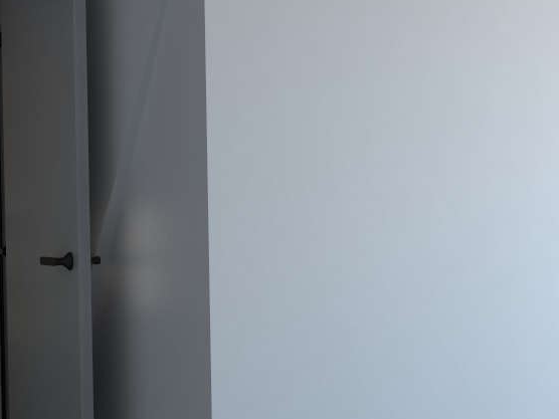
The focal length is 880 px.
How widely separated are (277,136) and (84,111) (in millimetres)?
704

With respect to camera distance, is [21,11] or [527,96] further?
[21,11]

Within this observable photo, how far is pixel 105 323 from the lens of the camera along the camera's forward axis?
3139 mm

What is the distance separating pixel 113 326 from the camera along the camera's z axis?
307 cm

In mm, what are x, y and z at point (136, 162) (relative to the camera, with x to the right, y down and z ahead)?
(-461, -152, 2861)

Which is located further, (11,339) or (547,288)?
(11,339)

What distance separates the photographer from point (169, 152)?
263 centimetres

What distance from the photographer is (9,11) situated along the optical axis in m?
3.53

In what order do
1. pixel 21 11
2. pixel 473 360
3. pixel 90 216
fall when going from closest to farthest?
pixel 473 360
pixel 90 216
pixel 21 11

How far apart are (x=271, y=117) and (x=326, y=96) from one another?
0.66 feet

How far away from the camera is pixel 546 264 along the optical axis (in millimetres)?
3090

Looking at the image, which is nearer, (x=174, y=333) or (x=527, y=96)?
(x=174, y=333)

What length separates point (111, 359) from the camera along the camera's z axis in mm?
3086

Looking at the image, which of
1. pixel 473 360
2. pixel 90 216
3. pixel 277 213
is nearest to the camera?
pixel 277 213

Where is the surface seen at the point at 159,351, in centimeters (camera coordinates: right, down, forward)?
(-37, 44, 271)

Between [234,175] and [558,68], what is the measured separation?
1373mm

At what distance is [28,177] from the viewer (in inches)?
131

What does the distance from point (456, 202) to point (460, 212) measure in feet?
0.12

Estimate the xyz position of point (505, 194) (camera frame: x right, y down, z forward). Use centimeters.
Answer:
(76, -5, 299)

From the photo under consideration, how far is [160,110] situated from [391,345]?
3.31 ft

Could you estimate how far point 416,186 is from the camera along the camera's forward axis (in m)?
2.79

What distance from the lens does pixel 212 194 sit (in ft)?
7.90

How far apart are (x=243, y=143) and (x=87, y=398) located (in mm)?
1008
